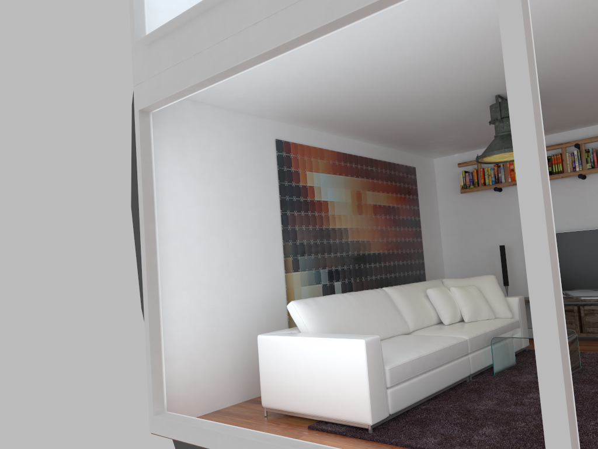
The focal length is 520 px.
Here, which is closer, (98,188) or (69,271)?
(69,271)

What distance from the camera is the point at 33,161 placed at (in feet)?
15.6

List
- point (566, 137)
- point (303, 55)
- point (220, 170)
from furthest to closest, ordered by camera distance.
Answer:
point (566, 137), point (220, 170), point (303, 55)

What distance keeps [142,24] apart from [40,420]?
10.6ft

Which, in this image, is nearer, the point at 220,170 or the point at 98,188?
the point at 220,170

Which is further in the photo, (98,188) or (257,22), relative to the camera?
(98,188)

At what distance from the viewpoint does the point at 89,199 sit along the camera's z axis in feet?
17.1

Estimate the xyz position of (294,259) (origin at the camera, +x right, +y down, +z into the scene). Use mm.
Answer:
(-48, 340, 4980)

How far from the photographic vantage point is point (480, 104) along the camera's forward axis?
4967mm

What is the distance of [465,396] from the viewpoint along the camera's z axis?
12.9 feet

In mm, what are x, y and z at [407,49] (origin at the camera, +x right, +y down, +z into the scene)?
(742, -1195, 3549)

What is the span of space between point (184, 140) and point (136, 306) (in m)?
2.12

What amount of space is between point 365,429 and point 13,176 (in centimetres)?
364

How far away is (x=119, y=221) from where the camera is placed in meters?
5.44

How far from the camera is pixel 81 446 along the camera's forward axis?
4.41 meters

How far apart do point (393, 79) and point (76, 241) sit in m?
3.31

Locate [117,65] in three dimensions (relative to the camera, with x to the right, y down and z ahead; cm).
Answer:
(-190, -165, 540)

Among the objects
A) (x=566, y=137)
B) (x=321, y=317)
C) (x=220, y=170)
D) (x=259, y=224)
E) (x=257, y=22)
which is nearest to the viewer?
(x=257, y=22)

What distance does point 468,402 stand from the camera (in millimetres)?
3751

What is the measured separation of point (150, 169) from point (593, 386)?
3662mm

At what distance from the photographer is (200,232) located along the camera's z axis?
13.7ft

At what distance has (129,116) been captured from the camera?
5.60 m

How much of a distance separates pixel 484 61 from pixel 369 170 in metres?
2.44
